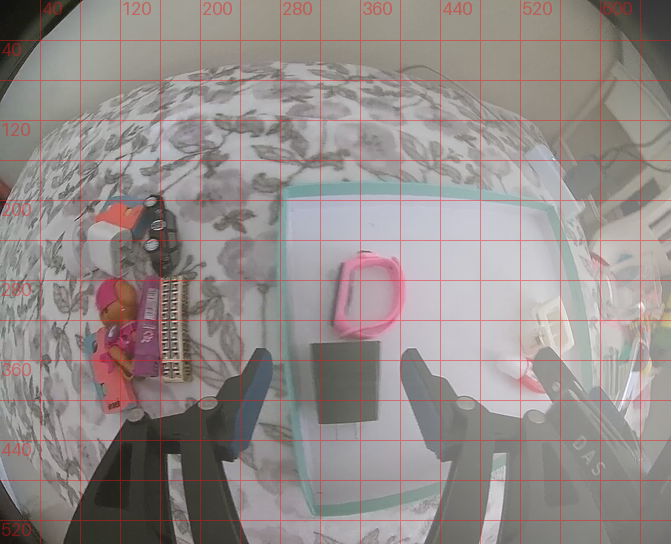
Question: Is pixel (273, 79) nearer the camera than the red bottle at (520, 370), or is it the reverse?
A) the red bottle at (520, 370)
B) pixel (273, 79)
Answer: A

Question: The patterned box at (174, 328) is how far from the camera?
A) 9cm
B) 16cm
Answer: B

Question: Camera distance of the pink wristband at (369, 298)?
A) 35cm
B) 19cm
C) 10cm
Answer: B

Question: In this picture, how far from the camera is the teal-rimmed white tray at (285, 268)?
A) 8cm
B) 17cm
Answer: B

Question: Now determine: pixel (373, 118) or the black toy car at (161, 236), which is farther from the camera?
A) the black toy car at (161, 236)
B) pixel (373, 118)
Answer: B

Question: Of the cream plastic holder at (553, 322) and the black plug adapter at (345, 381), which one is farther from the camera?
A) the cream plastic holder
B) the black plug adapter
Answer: A

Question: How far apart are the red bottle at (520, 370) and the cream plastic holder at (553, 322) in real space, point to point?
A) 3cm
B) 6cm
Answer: B

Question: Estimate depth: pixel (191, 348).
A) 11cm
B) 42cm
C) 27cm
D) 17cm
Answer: D

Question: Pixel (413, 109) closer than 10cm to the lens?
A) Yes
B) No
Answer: B

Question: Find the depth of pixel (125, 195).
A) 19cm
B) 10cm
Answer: A

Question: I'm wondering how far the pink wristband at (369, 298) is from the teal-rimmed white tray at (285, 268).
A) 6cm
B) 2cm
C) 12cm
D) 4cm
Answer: A

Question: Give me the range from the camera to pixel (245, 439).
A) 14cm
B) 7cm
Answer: B

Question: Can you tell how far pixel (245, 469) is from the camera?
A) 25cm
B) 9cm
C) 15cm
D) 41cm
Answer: C

